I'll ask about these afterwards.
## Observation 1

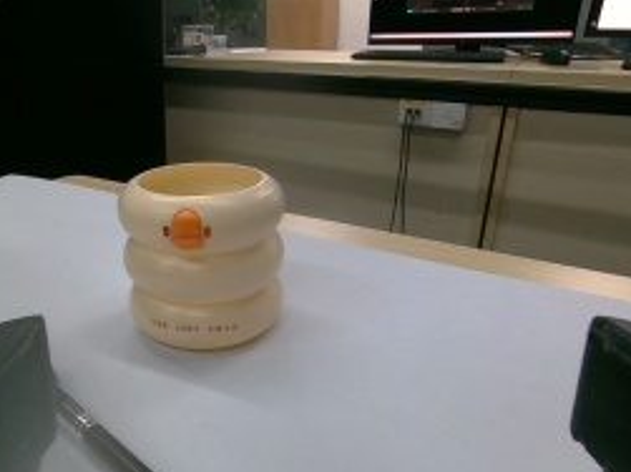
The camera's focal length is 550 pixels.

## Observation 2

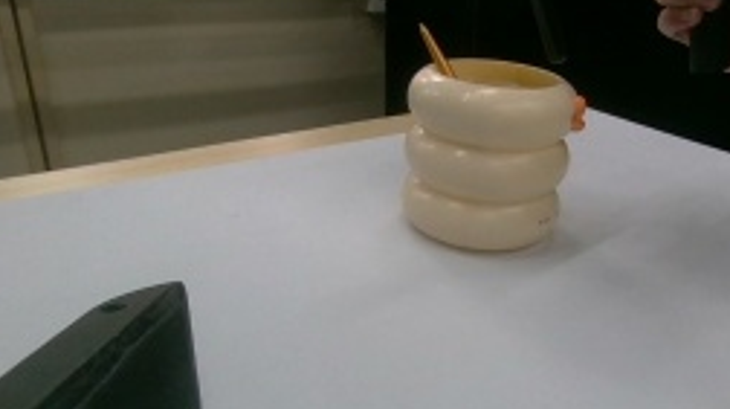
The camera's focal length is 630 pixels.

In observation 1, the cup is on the left.
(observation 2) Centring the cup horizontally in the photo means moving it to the left.
